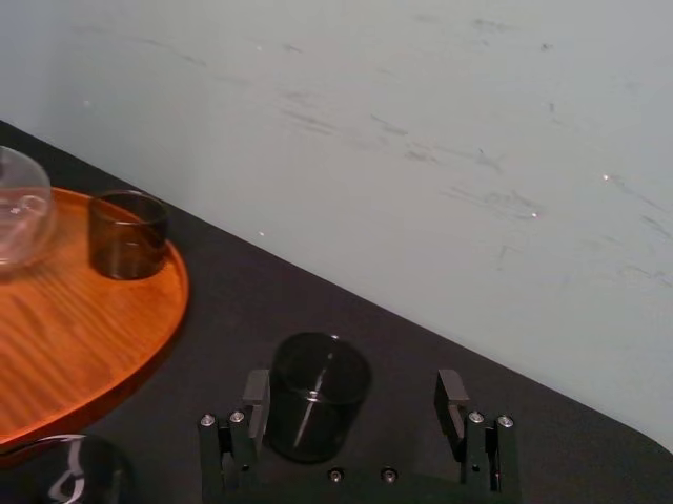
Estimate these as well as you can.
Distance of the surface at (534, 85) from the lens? roughly 35.1 cm
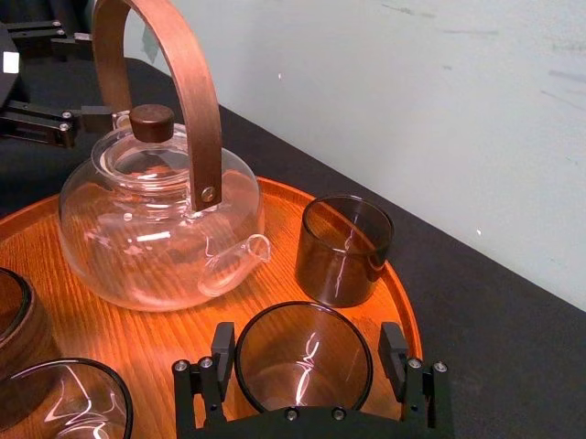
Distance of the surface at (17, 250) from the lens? roughly 28.6 cm
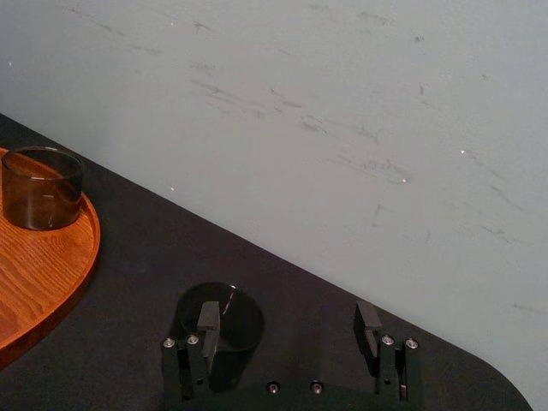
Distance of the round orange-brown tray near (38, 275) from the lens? roughly 28.1 cm
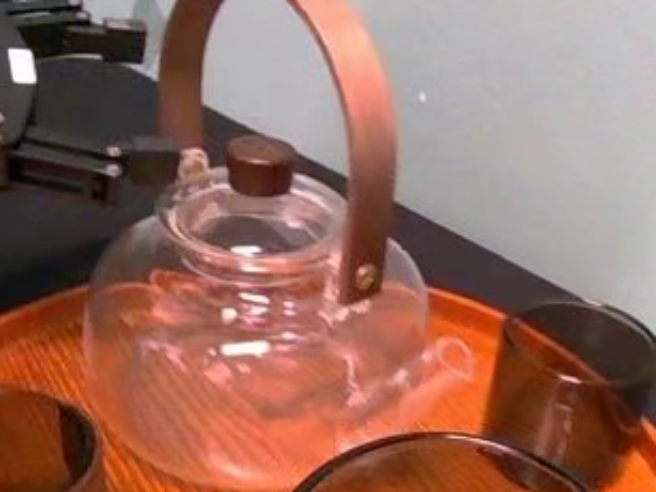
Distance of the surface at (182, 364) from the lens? roughly 30.6 cm
